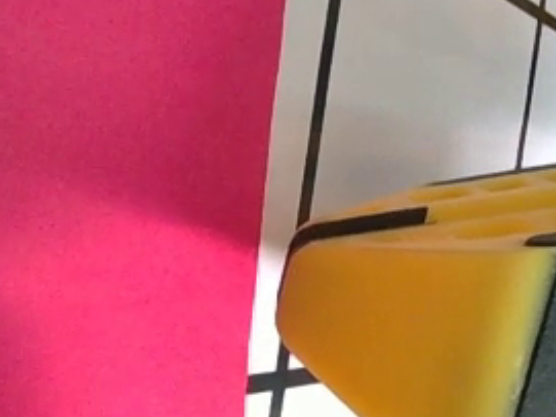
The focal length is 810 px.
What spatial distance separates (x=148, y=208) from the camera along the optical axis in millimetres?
134

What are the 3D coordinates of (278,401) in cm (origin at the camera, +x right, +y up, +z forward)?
(0.0, -4.0, 16.8)

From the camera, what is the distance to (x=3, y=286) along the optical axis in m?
0.115

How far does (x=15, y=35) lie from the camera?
111 millimetres

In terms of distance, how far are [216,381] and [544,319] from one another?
0.244 feet

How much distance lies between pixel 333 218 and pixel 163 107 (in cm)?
3.3

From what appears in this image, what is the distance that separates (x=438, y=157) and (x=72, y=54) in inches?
4.39

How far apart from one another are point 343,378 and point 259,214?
5.3 cm

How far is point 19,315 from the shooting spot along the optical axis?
0.118m

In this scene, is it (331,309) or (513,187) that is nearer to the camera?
(331,309)

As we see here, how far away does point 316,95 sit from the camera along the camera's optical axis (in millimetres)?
164

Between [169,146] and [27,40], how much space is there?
0.031 m

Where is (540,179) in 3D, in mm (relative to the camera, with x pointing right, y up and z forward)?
(46, 5, 143)

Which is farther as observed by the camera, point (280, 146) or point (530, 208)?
point (280, 146)

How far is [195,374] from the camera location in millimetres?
148

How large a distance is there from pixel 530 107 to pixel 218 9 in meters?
0.134

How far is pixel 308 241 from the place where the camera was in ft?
0.401

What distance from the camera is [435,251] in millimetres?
100

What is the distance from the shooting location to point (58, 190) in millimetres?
120

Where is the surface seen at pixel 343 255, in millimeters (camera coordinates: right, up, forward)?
(9, -6, 109)
